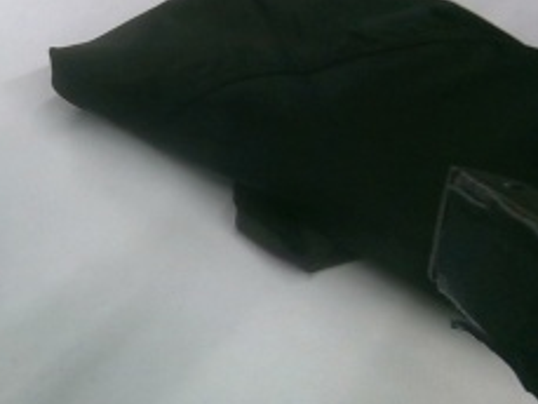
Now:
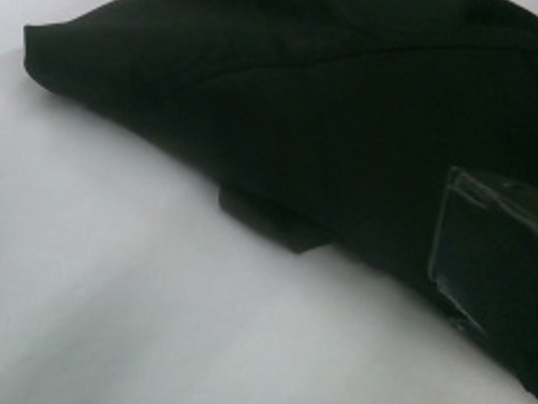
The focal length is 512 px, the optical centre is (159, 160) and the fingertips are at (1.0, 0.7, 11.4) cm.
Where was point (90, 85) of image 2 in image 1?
[114, 97]
